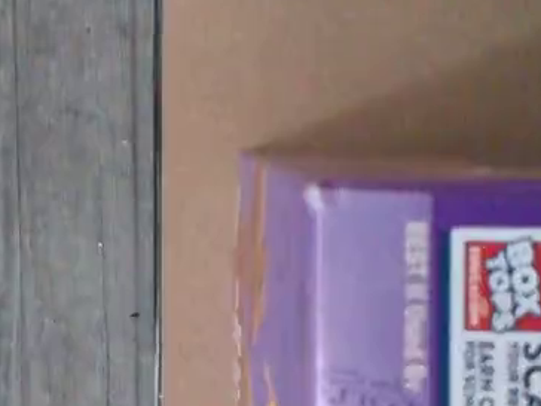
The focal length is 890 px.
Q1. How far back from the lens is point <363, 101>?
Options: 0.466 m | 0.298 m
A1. 0.298 m

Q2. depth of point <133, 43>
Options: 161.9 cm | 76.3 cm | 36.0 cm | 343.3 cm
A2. 36.0 cm

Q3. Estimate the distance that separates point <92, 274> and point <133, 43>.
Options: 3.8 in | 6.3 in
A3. 3.8 in

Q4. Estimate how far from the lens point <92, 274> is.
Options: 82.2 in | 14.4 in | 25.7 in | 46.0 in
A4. 14.4 in

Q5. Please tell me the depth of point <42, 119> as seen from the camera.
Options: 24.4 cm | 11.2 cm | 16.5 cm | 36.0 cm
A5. 36.0 cm

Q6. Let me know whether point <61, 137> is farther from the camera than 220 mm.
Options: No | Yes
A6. Yes

